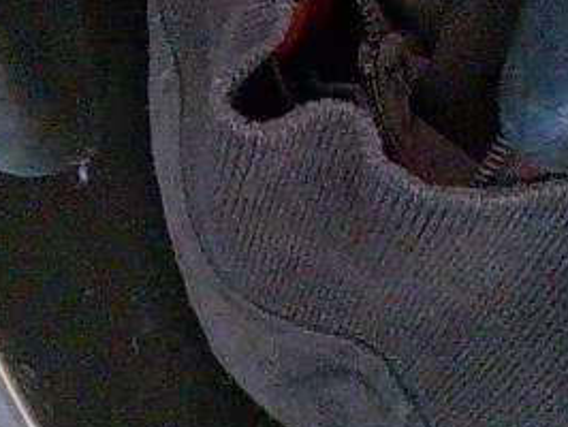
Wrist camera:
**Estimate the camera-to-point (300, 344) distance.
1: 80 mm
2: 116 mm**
2: 116 mm

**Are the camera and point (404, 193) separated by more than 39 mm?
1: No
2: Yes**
2: Yes

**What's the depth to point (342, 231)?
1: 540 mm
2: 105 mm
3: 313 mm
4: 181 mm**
2: 105 mm

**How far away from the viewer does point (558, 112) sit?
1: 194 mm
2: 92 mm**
2: 92 mm

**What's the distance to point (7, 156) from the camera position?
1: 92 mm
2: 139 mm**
1: 92 mm

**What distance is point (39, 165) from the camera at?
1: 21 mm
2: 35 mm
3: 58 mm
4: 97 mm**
4: 97 mm

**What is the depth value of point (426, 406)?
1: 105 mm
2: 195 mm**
1: 105 mm

